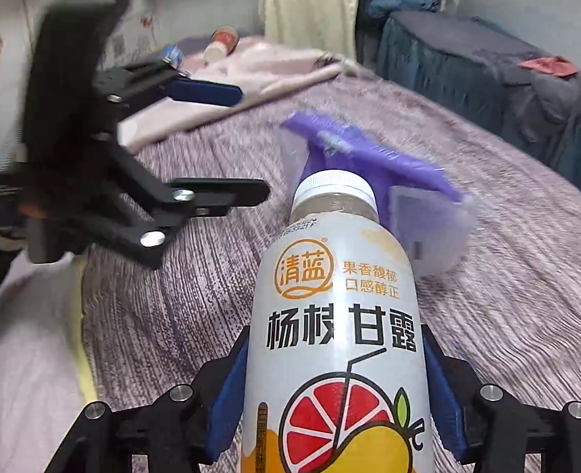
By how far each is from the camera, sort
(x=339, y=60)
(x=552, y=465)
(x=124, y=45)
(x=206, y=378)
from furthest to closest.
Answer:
(x=124, y=45), (x=339, y=60), (x=206, y=378), (x=552, y=465)

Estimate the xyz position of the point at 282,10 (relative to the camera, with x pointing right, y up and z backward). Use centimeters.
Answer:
(-7.9, 99.9, -113.4)

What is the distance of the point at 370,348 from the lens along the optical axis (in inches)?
3.03

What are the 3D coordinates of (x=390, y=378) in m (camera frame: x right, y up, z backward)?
(0.025, -0.037, -0.073)

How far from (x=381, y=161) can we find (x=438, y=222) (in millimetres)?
42

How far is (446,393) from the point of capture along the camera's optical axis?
69mm

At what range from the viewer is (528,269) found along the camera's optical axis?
16.7 centimetres

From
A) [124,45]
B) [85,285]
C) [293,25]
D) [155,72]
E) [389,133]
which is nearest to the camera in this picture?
[155,72]

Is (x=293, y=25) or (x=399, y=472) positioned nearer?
(x=399, y=472)

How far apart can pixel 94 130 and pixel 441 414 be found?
0.182 metres

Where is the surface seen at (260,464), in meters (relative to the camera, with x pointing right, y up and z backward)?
(-0.010, -0.059, -0.067)

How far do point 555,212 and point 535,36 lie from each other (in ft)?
5.555

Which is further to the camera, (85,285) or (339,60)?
(339,60)

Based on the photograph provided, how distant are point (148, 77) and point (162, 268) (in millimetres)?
143

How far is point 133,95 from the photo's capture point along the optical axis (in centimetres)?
16.1

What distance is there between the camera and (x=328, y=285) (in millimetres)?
90

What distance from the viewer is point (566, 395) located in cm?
10.5

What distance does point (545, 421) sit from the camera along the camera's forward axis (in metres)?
0.051

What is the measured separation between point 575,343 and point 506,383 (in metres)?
0.056

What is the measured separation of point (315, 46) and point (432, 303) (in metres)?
1.380

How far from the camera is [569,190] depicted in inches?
8.33

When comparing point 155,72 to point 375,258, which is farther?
point 155,72

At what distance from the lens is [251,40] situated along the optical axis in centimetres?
94.7
